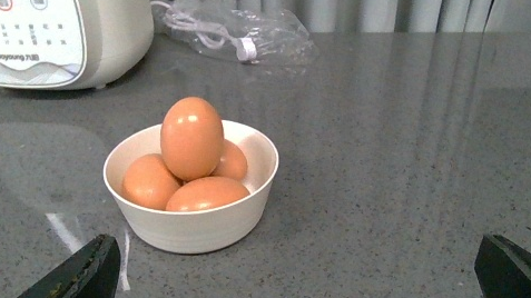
The bowl at pixel x=200, y=231 right or left of gripper?
Answer: left
If you had to move the egg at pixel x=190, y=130 by hand to line it up with the gripper, which sideways direction in the image would you move it?
Answer: right
In the image, to move the bowl at pixel x=200, y=231 to the egg, is the direction down or up?
Answer: up
